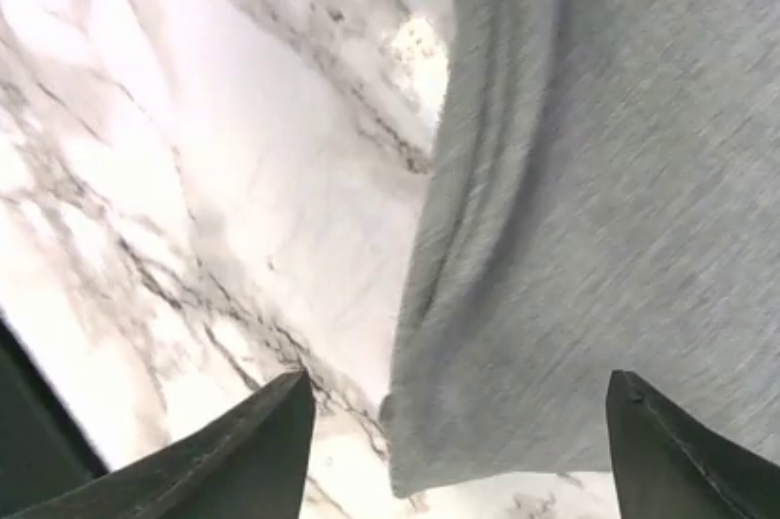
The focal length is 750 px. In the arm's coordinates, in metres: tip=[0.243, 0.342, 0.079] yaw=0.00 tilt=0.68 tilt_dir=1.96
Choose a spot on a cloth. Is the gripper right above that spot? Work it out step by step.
Cloth: at (762, 154)
Where the gripper would land: (530, 310)
Error right in the image ≈ 0.058 m
Error up in the image ≈ 0.043 m
Image right, in the arm's axes = (cos(yaw), sin(yaw)) = (cos(0.00), sin(0.00)) = (1.000, 0.000)
Image up, in the arm's axes = (-sin(yaw), cos(yaw)) = (0.000, 1.000)
Move = error right × image right + error up × image up = 0.058 × (1.000, 0.000) + 0.043 × (0.000, 1.000) = (0.058, 0.043) m
Goal = tip + move = (0.243, 0.342) + (0.058, 0.043) = (0.301, 0.385) m
Distance to move = √(0.058² + 0.043²) = 0.072 m
Lined up (within 0.02 m)? 0.072 ≥ 0.02, so no
